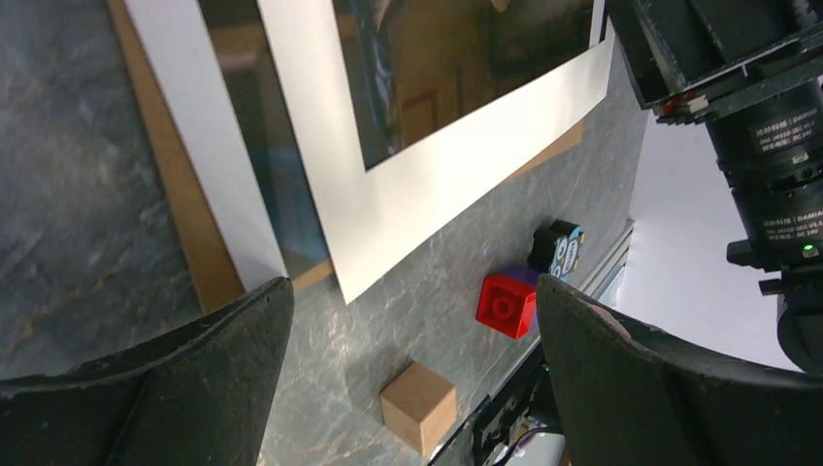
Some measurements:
estimated width of the small wooden cube at (418,398) (centimeters):
4
the small wooden cube at (418,398) distance from the pane at (241,18) (centimeters):
19
the pane at (241,18) camera range (centimeters):
11
